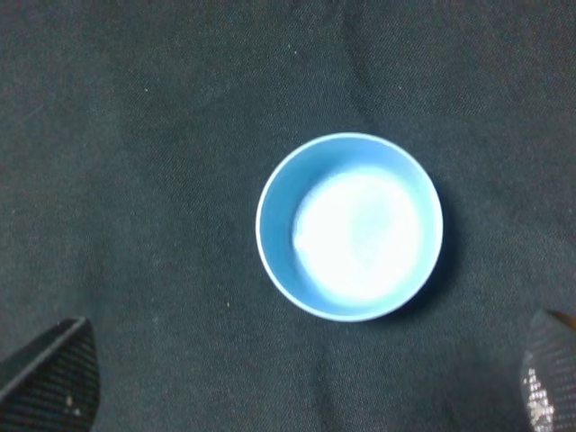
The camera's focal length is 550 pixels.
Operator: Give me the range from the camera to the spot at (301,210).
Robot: 38.7cm
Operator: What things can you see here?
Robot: A round open container on dark fabric, between gripper fingers
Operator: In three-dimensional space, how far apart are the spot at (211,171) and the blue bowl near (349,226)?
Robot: 11.0cm
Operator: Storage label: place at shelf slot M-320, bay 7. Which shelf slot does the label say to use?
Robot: The label says to use shelf slot M-320.
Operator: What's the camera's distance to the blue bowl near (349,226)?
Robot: 38.2cm
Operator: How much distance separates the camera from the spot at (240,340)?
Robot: 38.5cm
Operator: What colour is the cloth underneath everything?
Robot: The cloth is a very dark, nearly black colour.
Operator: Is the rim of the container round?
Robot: Yes, it's round
